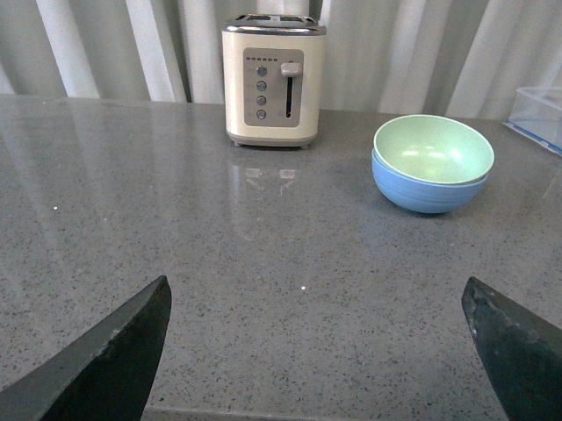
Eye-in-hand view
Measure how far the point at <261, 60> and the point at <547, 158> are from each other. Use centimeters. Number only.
51.4
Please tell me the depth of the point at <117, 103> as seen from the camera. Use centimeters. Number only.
78.7
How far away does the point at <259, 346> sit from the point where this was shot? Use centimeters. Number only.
25.9
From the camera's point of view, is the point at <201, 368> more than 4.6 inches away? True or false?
true
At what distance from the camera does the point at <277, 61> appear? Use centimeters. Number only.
49.0
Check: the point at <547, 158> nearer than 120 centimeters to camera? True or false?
true
